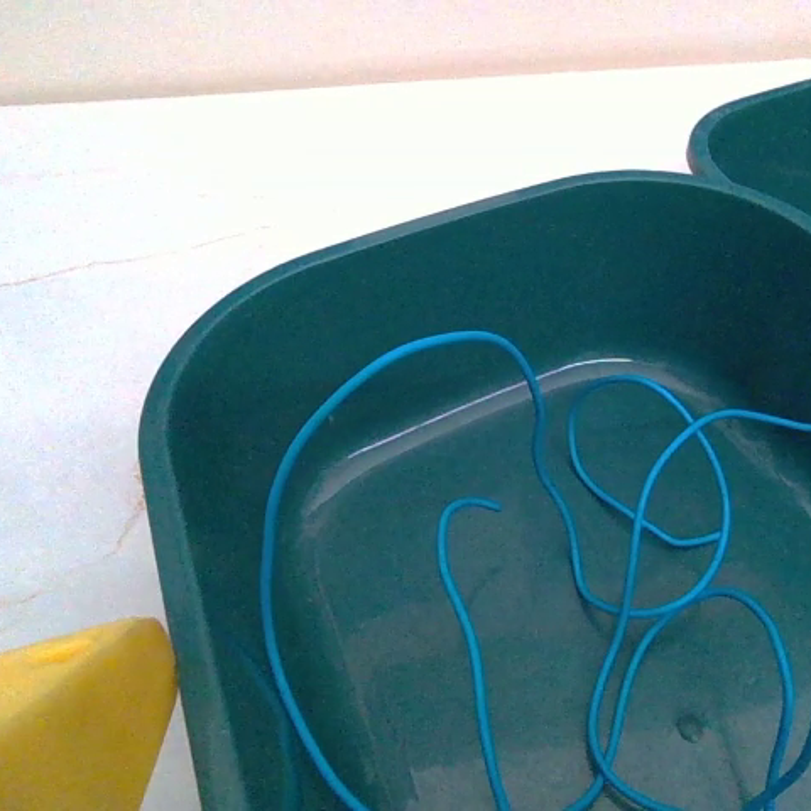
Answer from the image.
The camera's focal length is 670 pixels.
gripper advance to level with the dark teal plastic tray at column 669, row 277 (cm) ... 10.8
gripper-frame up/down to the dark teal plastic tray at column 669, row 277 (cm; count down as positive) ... -2.5
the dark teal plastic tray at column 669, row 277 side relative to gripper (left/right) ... right
